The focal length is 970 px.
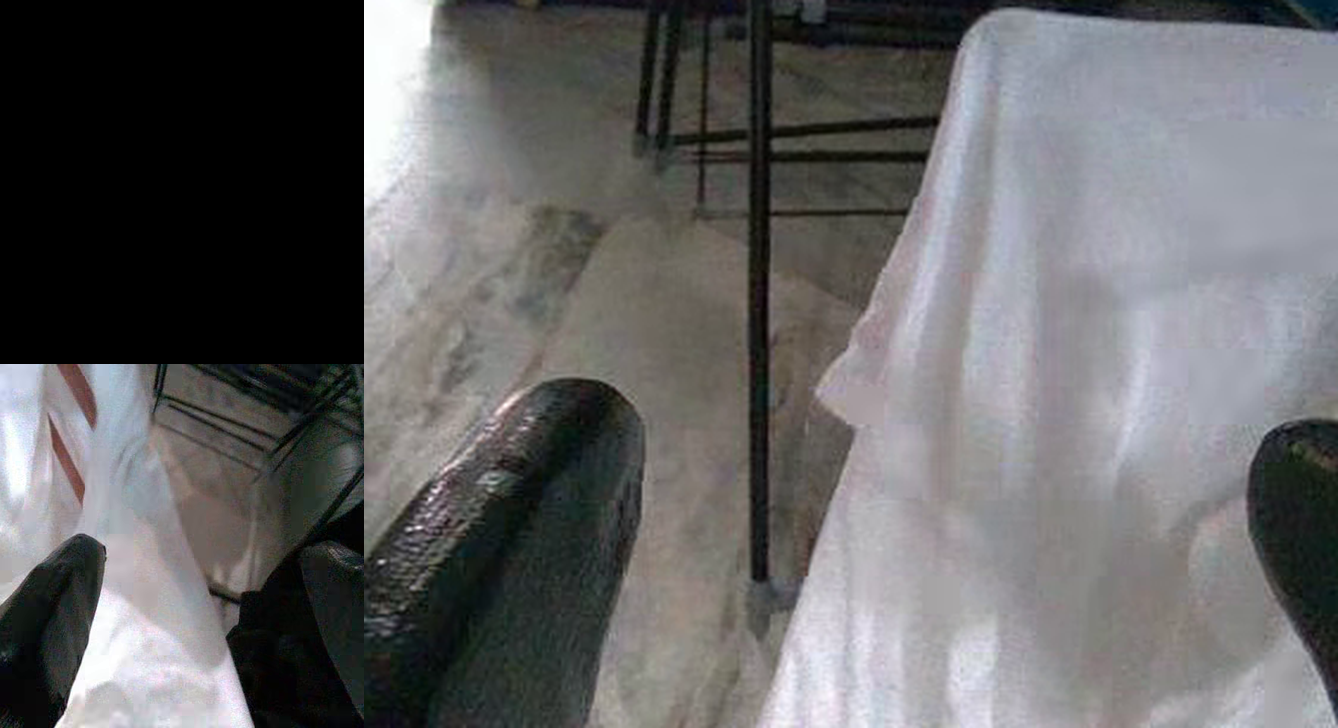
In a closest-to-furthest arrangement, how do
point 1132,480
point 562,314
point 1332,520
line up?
point 1332,520
point 1132,480
point 562,314

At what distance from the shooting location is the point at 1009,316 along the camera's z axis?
1.291ft

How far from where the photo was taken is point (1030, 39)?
1.157 ft

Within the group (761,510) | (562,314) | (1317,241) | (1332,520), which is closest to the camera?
(1332,520)

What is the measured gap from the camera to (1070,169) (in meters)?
0.358

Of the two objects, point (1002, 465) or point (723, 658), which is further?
point (723, 658)

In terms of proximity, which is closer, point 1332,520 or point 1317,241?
point 1332,520

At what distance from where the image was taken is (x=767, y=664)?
0.905 meters

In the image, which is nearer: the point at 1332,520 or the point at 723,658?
the point at 1332,520

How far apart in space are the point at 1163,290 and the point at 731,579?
695 millimetres

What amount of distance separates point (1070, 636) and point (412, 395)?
871mm

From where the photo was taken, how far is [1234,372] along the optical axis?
36.0 cm

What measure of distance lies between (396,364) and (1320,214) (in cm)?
103.7

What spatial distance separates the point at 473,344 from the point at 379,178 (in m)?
0.365

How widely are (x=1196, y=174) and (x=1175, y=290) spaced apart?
0.044 metres

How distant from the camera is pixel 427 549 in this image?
6.7cm

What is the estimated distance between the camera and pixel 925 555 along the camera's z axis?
0.458 m

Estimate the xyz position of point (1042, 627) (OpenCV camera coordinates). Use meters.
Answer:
(0.091, 0.124, 0.449)

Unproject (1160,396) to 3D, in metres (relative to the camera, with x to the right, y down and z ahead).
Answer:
(0.123, 0.013, 0.376)

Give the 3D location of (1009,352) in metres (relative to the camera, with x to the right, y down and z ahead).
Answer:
(0.067, -0.005, 0.400)

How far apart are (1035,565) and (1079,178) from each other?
0.181m

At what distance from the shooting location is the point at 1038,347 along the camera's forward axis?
39.4 centimetres

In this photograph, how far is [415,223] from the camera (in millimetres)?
1292
